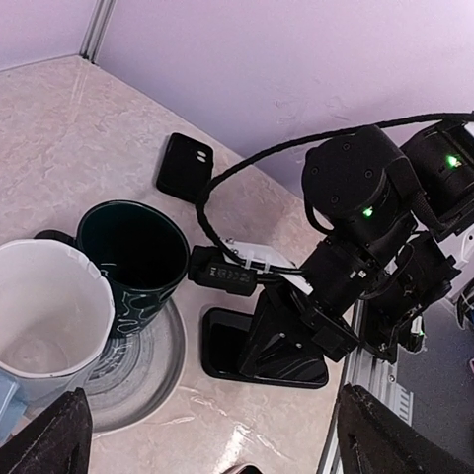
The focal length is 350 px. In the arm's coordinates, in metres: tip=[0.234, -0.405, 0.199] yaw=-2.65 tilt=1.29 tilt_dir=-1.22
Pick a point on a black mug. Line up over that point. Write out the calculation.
Black mug: pixel (133, 242)
Spot straight below the gripper: (107, 472)
Offset right in the picture: about -0.014 m (as if seen from straight overhead; perspective puts the point's pixel right of the landing spot)
Offset up in the picture: about 0.182 m
Picture right, in the arm's axes = (cos(yaw), sin(yaw)) = (cos(-2.65), sin(-2.65)) = (-0.882, -0.472)
Picture up, in the arm's axes = (-sin(yaw), cos(yaw)) = (0.472, -0.882)
Move = offset right * picture right + offset up * picture up = -0.014 * (-0.882, -0.472) + 0.182 * (0.472, -0.882) = (0.098, -0.154) m
Target = tip + move = (0.234, -0.405) + (0.098, -0.154) = (0.332, -0.559) m
Distance to move = sqrt(0.098^2 + (-0.154)^2) = 0.183 m
Lined up to begin with (within 0.02 m)? 0.183 >= 0.02, so no
